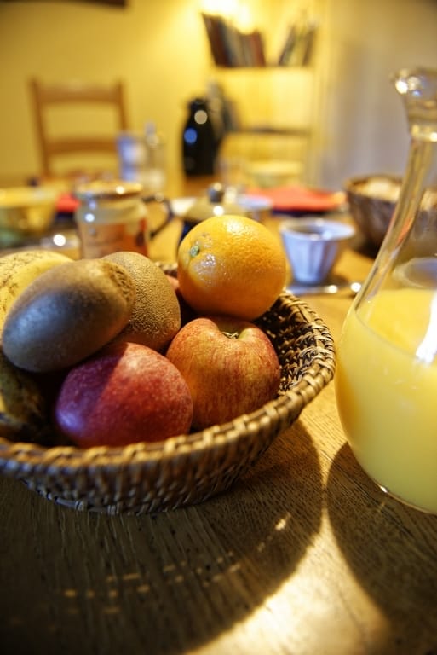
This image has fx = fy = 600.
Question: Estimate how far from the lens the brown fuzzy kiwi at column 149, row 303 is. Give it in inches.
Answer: About 15.8 inches

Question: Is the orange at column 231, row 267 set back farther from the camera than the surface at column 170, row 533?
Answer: Yes

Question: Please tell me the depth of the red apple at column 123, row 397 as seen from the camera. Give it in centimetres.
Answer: About 34.4 centimetres

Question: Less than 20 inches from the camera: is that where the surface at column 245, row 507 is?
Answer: Yes

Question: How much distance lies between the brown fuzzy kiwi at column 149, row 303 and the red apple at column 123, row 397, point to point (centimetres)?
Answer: About 8.1 centimetres

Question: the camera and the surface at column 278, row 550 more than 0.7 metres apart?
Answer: No

